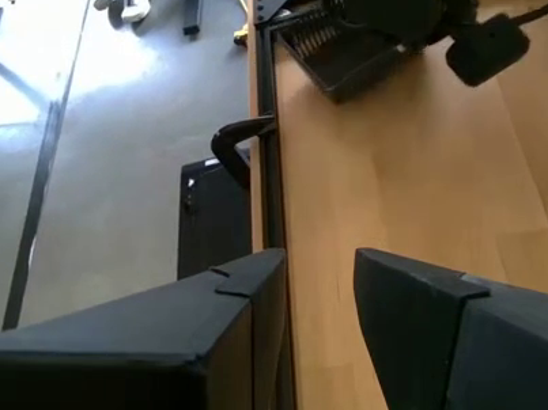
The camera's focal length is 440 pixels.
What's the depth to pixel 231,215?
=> Roughly 0.916 m.
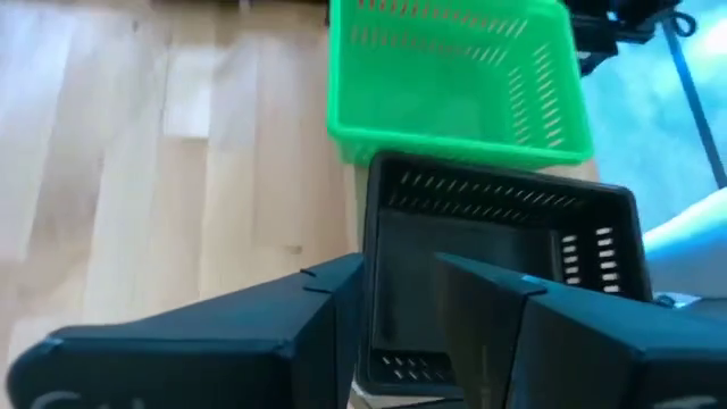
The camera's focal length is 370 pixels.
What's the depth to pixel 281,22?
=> Roughly 0.456 m.
